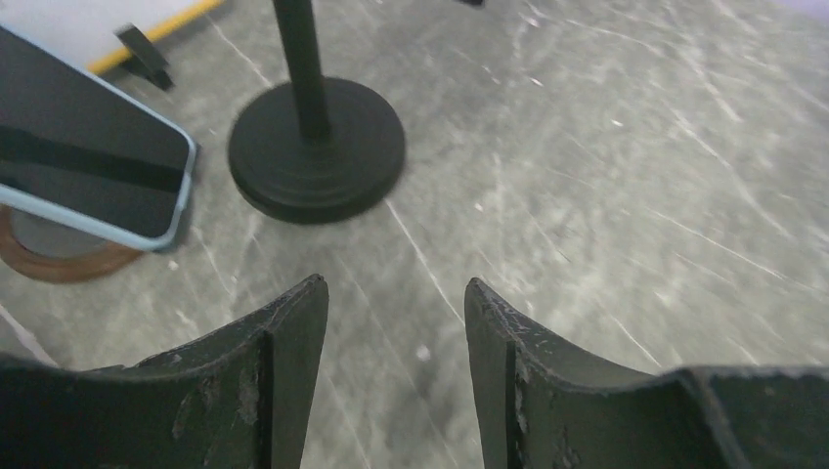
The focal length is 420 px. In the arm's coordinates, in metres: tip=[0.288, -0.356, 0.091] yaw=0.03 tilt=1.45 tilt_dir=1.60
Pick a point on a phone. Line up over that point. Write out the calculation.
Phone: at (96, 156)
Spot straight below the gripper: (394, 353)
Gap right in the image ≈ -0.146 m
Gap up in the image ≈ 0.071 m
Image right, in the arm's axes = (cos(yaw), sin(yaw)) = (cos(0.03), sin(0.03)) = (1.000, 0.030)
Image up, in the arm's axes = (-sin(yaw), cos(yaw)) = (-0.030, 1.000)
Move = gap right × image right + gap up × image up = -0.146 × (1.000, 0.030) + 0.071 × (-0.030, 1.000) = (-0.148, 0.067) m
Target = tip + move = (0.288, -0.356) + (-0.148, 0.067) = (0.140, -0.289) m
Distance to move = √((-0.148)² + 0.067²) = 0.162 m
Already lined up (within 0.02 m)? 0.162 ≥ 0.02, so no
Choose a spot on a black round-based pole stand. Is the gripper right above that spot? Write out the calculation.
Black round-based pole stand: at (318, 139)
Spot straight below the gripper: (394, 353)
Gap right in the image ≈ -0.052 m
Gap up in the image ≈ 0.124 m
Image right, in the arm's axes = (cos(yaw), sin(yaw)) = (cos(0.03), sin(0.03)) = (1.000, 0.030)
Image up, in the arm's axes = (-sin(yaw), cos(yaw)) = (-0.030, 1.000)
Move = gap right × image right + gap up × image up = -0.052 × (1.000, 0.030) + 0.124 × (-0.030, 1.000) = (-0.056, 0.122) m
Target = tip + move = (0.288, -0.356) + (-0.056, 0.122) = (0.232, -0.234) m
Distance to move = √((-0.056)² + 0.122²) = 0.134 m
Lined up (within 0.02 m)? 0.134 ≥ 0.02, so no
